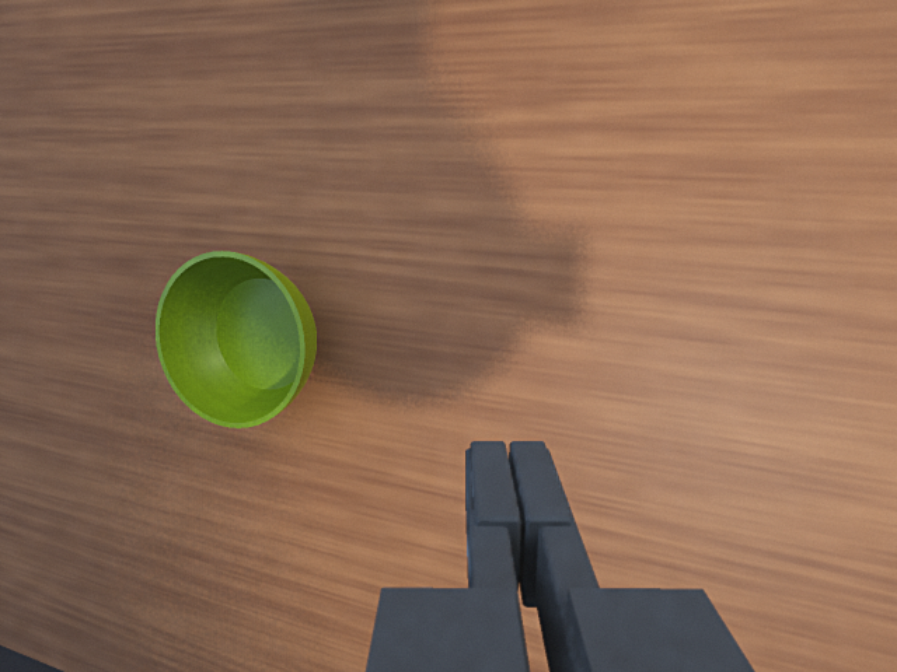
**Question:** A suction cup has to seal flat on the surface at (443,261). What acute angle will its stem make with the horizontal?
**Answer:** 90°

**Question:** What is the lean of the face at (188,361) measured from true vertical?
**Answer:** 19°

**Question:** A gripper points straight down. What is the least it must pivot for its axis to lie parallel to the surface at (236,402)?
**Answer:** 24°

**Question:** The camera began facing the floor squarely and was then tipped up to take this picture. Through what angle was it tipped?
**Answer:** 17°

